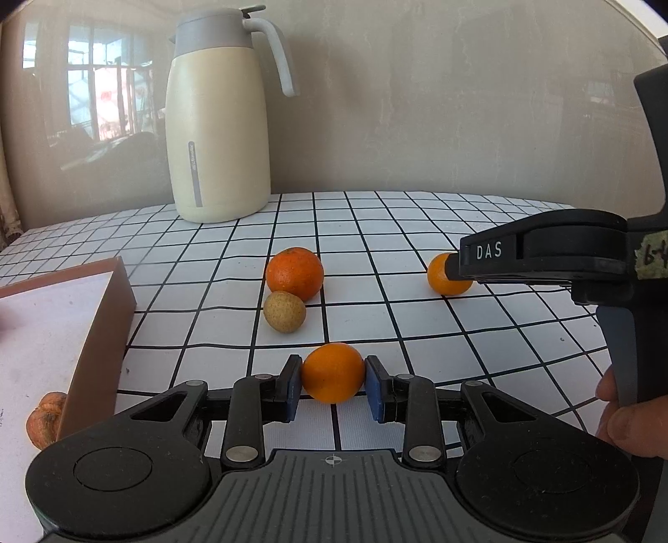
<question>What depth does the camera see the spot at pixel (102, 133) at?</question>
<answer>approx. 379 millimeters</answer>
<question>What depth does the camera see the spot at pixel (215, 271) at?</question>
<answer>approx. 266 millimeters</answer>
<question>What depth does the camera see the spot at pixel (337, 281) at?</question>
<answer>approx. 253 millimeters</answer>
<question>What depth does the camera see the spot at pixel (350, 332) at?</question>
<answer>approx. 204 millimeters</answer>
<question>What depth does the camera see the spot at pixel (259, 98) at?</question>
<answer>approx. 318 millimeters</answer>
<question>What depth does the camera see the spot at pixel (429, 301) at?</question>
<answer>approx. 231 millimeters</answer>
